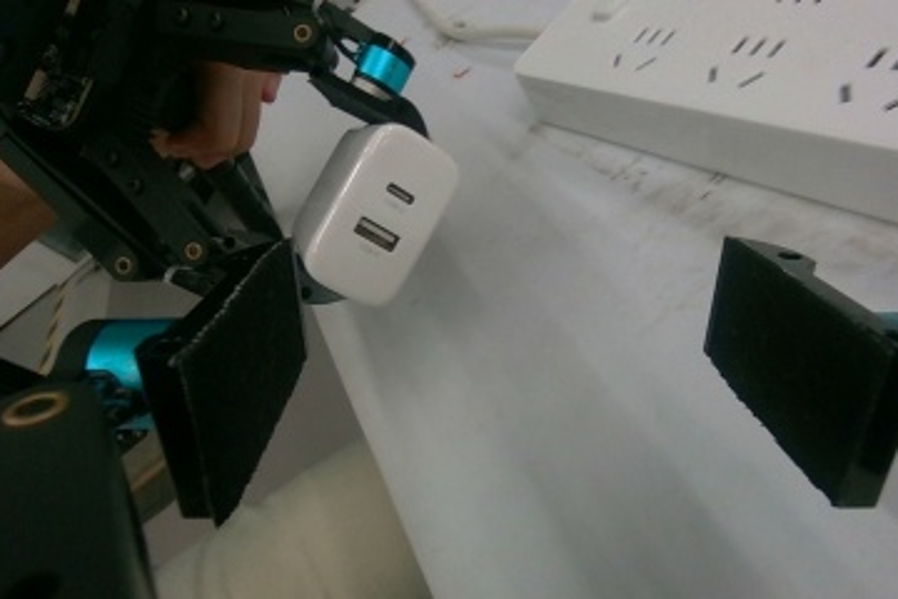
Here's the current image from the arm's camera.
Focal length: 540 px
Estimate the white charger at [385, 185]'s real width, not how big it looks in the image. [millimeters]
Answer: 34mm
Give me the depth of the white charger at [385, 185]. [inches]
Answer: 5.6in
